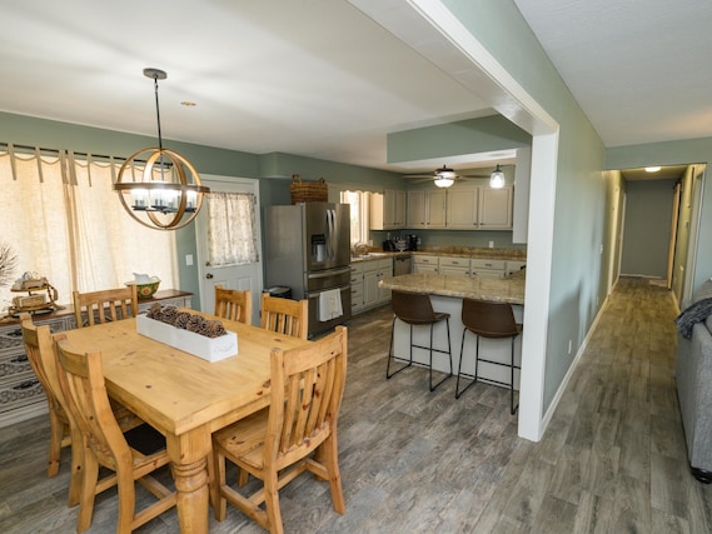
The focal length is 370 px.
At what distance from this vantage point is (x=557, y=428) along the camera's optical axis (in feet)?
8.71

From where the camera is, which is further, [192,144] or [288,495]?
[192,144]

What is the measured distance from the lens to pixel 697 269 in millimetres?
4048

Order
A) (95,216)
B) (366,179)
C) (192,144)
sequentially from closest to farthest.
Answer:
1. (95,216)
2. (192,144)
3. (366,179)

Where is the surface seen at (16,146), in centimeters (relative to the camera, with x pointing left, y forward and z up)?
(273, 301, 97)

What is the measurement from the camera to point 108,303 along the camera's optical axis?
310 centimetres

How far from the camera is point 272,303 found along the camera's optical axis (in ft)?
8.79

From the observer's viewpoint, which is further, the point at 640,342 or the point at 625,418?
the point at 640,342

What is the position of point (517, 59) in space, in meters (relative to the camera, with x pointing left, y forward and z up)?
(-0.71, 1.61, 0.92)

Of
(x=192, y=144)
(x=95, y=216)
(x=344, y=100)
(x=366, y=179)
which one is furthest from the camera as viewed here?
(x=366, y=179)

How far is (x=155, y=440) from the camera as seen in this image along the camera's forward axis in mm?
2294

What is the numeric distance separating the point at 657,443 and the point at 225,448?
276cm

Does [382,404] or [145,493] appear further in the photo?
[382,404]

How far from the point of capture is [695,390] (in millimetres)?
2134

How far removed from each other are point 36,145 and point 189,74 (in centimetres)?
188

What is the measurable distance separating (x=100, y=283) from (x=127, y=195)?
34.8 inches

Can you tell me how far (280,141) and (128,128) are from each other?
145cm

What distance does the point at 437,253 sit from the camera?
6.87 metres

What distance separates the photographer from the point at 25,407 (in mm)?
2880

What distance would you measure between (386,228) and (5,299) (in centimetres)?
520

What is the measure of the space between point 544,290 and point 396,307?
129 centimetres

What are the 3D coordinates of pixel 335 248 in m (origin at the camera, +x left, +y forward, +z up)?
(0.27, 4.97, 0.25)

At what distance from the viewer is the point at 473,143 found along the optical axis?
3213 millimetres
